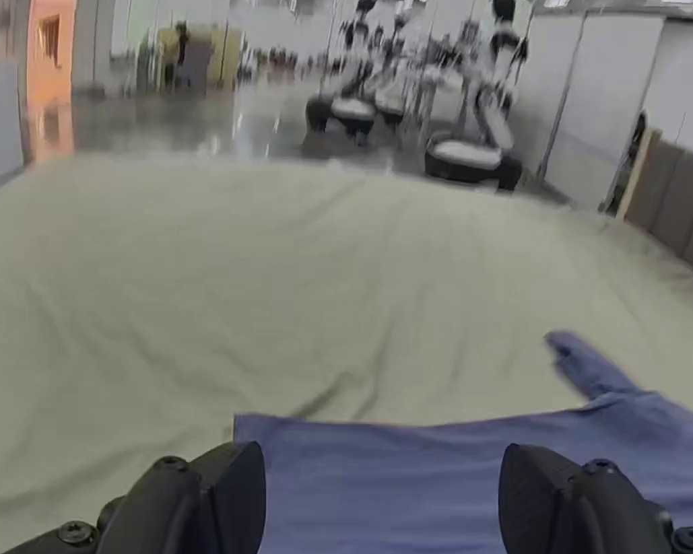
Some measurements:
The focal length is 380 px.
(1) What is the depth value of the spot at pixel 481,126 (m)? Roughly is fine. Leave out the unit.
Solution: 2.68
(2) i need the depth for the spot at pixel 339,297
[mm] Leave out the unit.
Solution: 492
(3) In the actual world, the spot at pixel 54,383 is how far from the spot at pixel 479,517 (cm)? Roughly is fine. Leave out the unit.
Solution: 40
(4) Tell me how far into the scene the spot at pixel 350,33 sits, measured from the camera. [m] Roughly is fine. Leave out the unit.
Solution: 3.34
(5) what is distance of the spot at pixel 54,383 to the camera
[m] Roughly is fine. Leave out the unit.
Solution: 0.29
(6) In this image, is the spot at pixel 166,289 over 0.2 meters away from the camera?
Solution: Yes.
